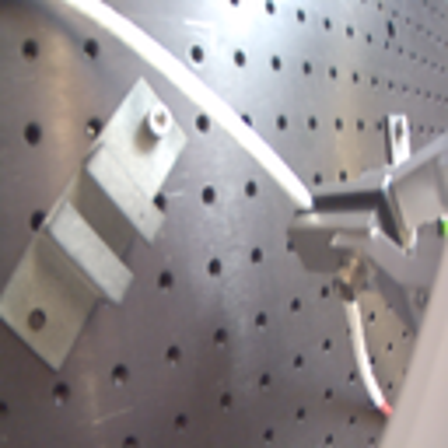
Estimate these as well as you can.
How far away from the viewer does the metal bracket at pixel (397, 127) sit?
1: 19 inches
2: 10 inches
2
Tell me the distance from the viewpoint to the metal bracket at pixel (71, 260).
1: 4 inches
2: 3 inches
1
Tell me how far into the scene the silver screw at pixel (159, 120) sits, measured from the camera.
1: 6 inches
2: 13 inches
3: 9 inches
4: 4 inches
1
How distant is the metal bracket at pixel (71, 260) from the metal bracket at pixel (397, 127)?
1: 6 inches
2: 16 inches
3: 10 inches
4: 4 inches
3
